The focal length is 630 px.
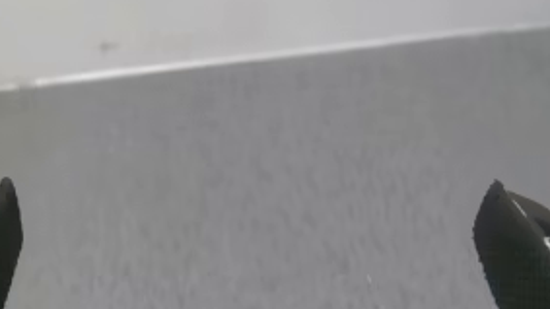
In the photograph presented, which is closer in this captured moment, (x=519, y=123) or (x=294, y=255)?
(x=294, y=255)

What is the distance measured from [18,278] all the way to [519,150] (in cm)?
47.3

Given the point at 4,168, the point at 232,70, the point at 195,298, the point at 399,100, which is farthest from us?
the point at 232,70

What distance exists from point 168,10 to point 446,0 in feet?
1.111

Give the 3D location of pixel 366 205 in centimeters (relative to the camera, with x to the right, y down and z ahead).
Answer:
(7.8, 4.5, 56.5)

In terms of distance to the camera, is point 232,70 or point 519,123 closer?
point 519,123

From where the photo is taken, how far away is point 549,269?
4.07 inches

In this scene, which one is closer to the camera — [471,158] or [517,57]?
[471,158]

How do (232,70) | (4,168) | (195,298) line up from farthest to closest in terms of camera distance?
(232,70), (4,168), (195,298)

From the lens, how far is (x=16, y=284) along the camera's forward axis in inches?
18.77

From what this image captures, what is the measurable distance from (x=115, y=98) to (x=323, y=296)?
37.1cm

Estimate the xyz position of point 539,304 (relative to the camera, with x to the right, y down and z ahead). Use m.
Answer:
(0.043, 0.024, 0.105)

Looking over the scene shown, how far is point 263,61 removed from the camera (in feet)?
2.587

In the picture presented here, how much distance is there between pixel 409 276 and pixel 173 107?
1.095ft

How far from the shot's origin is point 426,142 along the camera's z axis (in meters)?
0.643

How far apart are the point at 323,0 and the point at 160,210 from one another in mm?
360

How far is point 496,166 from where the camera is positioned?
61.2 centimetres

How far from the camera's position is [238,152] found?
630mm

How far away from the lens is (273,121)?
2.226ft

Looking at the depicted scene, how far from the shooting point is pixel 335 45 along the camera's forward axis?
2.689 feet

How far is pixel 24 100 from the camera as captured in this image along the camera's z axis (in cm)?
71.6

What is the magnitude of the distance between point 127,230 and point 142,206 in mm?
34

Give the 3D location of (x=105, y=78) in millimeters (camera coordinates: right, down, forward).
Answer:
(-205, -91, 759)
